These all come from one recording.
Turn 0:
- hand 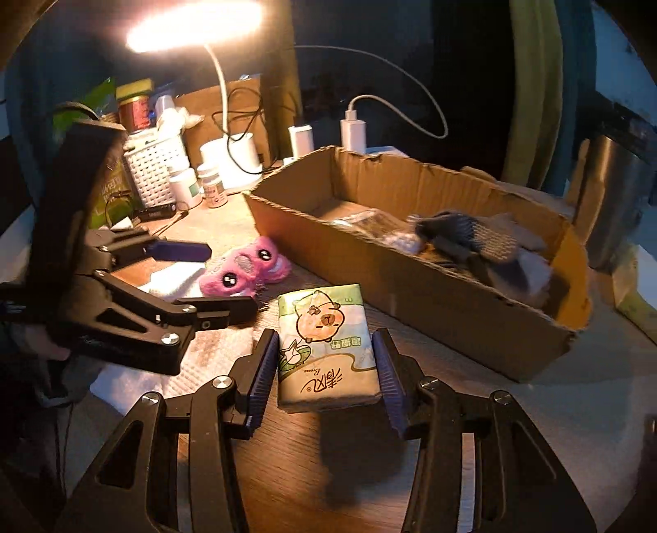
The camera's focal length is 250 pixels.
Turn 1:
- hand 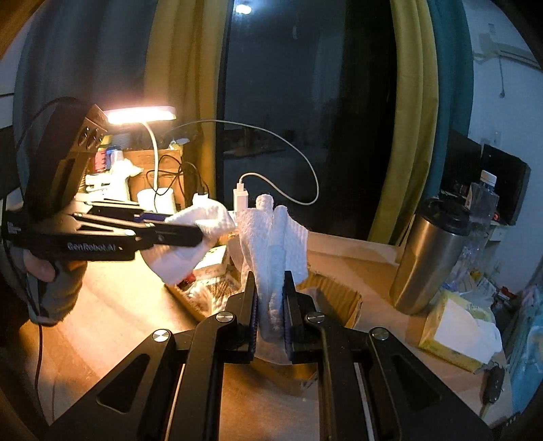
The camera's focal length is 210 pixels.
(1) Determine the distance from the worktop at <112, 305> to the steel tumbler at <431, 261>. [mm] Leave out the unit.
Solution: 456
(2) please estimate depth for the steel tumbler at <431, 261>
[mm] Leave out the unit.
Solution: 205
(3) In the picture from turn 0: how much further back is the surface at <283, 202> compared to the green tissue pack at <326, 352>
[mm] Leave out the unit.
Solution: 135
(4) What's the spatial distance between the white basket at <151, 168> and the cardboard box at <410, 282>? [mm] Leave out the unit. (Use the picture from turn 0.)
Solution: 397
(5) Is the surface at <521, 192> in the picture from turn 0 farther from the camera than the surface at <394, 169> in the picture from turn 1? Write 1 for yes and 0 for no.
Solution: 0
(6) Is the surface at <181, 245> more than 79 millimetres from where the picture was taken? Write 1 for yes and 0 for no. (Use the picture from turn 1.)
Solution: 1
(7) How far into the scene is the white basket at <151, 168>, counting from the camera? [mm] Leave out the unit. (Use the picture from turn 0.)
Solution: 305
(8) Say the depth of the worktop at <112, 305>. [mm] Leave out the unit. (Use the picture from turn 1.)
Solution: 235
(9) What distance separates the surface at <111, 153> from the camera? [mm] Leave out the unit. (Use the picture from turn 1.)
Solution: 360
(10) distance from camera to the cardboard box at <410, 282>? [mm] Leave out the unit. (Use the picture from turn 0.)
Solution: 131
